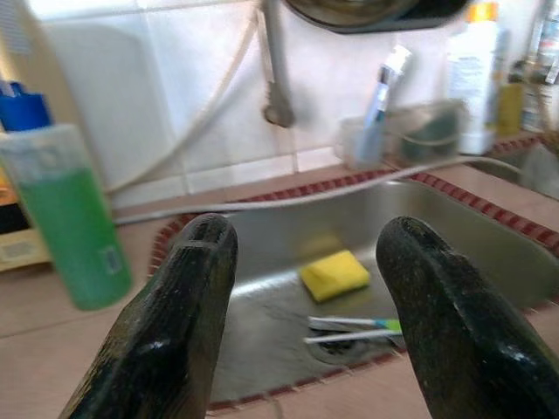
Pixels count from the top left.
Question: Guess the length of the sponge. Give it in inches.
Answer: Roughly 3.8in at its longest.

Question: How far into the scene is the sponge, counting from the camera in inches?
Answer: It's about 21.6in away.

